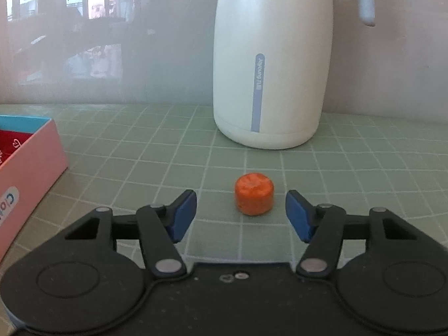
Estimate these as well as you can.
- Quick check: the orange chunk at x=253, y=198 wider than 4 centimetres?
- no
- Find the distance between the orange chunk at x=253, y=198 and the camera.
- roughly 6.7 inches
